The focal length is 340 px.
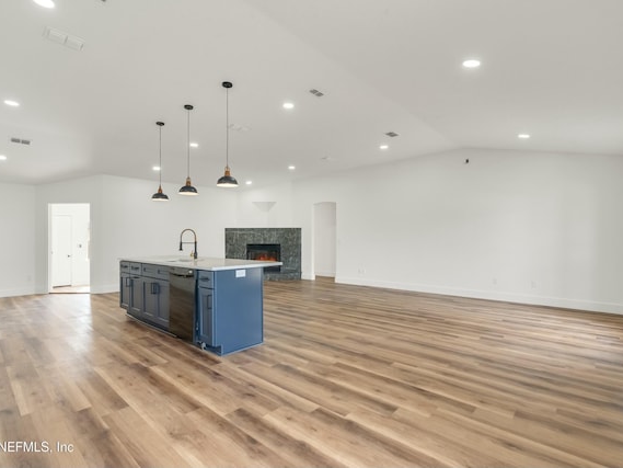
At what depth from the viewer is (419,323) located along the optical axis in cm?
479

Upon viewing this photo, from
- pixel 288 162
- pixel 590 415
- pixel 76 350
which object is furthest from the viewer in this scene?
pixel 288 162

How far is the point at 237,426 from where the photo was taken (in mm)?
2189

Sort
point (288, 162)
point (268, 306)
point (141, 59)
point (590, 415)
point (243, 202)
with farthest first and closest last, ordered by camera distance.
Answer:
point (243, 202)
point (288, 162)
point (268, 306)
point (141, 59)
point (590, 415)

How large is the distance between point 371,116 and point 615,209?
13.7 feet

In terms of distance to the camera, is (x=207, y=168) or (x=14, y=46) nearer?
(x=14, y=46)

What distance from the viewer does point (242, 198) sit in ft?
35.3

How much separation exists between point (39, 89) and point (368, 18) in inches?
137

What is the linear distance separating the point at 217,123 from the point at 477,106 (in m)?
3.44

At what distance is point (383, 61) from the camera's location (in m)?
3.19

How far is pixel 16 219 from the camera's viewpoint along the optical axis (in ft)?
24.9

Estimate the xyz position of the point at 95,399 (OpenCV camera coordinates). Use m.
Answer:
(-1.65, 1.26, 2.54)

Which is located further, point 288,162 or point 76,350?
point 288,162

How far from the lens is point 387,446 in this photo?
199 cm

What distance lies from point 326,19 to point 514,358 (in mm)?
3575

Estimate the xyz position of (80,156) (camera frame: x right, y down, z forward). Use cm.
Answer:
(-419, -141, 603)

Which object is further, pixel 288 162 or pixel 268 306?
pixel 288 162

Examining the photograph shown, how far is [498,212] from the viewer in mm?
6449

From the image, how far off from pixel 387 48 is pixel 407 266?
5.44 m

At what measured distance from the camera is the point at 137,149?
5992mm

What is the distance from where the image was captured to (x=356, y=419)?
229 cm

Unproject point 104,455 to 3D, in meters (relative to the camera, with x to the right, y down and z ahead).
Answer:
(-1.17, 1.25, 1.89)

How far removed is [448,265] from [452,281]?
32 cm
